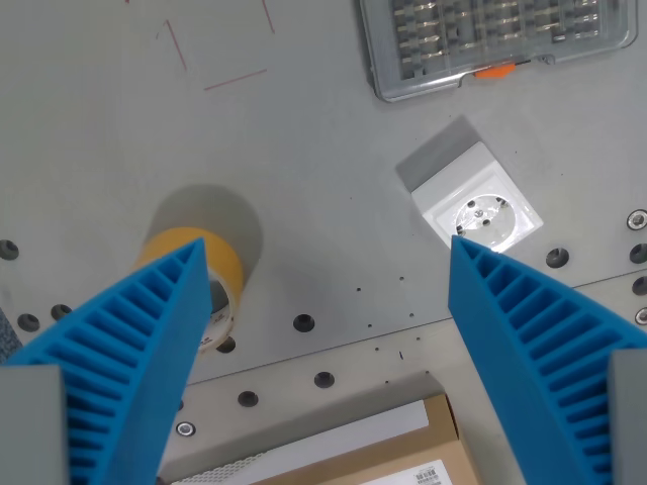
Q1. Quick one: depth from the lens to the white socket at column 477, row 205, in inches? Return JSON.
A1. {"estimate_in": 17.1}

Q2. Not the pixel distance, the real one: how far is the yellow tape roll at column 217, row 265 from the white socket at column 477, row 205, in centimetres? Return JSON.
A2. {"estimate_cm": 19.1}

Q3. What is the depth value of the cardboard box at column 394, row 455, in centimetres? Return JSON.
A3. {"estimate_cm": 50.3}

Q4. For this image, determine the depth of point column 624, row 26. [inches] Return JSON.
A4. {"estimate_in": 15.9}

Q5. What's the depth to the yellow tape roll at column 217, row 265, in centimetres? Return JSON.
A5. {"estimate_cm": 44.1}

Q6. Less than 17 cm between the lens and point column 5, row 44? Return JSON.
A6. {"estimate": false}

